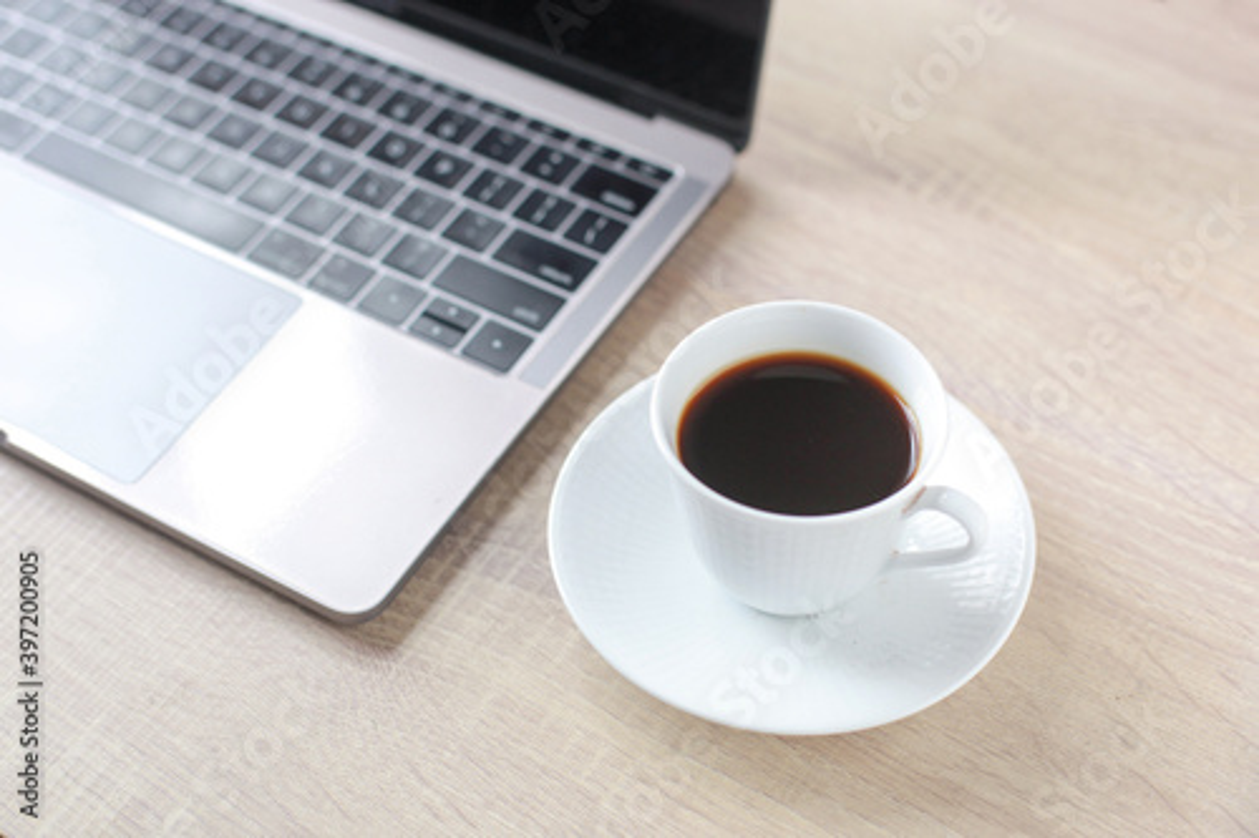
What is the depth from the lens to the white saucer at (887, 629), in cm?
51.6
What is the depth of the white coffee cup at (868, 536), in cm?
49.2
